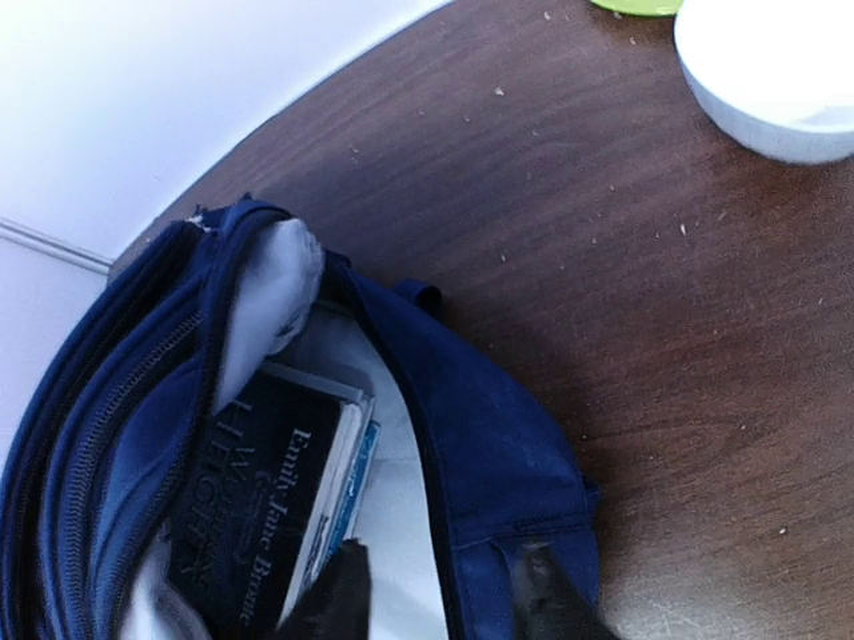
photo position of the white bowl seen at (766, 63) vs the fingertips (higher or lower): higher
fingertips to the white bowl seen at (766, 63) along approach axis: 126 mm
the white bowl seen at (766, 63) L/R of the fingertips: right
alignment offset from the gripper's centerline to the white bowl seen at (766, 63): 157 mm right / 138 mm up
